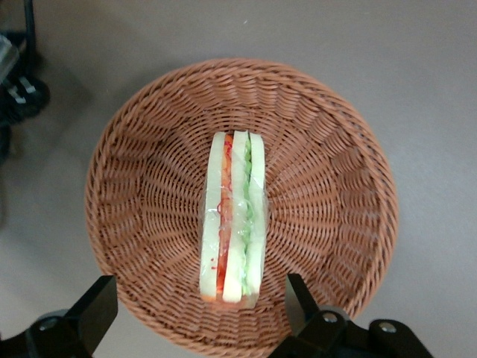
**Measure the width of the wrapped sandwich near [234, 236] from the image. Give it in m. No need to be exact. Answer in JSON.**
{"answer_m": 0.05}

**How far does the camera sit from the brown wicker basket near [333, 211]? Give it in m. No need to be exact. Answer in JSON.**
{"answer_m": 0.30}

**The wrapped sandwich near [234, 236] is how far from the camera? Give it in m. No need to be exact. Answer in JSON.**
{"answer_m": 0.22}

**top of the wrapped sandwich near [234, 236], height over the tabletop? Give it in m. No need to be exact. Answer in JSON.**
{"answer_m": 0.13}

